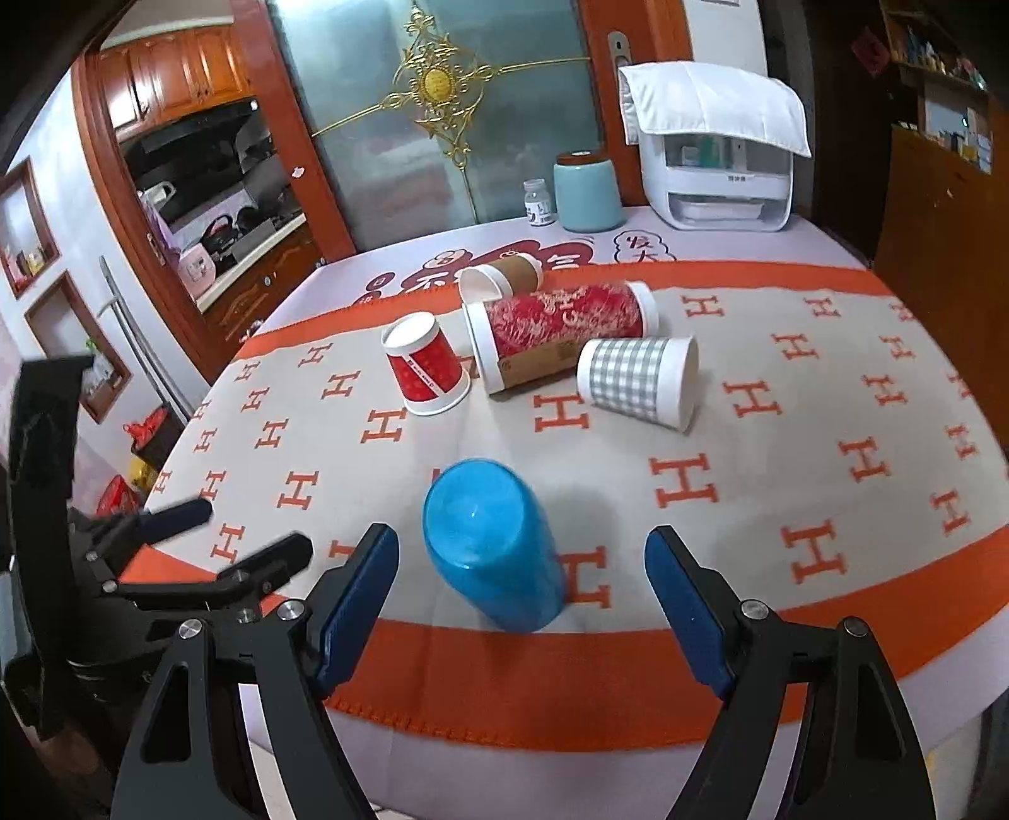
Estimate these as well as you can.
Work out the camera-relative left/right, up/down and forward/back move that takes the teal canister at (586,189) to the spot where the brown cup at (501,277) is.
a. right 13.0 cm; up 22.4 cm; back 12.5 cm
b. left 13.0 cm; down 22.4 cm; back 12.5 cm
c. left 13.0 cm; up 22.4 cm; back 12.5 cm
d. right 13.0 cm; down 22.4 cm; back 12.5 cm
b. left 13.0 cm; down 22.4 cm; back 12.5 cm

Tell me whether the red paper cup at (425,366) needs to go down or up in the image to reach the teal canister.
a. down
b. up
b. up

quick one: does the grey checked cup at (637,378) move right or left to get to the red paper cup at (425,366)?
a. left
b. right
a. left

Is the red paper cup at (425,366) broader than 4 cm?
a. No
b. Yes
b. Yes

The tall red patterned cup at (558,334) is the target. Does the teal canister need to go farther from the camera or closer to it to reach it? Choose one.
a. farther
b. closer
b. closer

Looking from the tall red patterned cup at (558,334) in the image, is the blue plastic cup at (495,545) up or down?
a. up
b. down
b. down

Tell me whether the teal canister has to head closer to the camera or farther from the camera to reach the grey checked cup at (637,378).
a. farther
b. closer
b. closer

